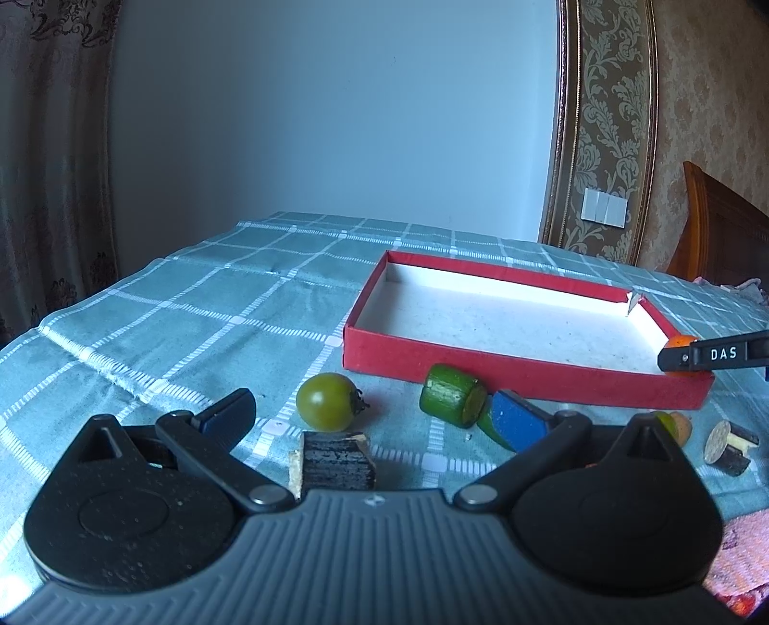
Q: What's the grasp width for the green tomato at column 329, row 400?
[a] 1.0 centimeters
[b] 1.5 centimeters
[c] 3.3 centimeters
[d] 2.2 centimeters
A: [c] 3.3 centimeters
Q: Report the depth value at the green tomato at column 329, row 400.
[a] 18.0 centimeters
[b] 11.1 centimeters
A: [a] 18.0 centimeters
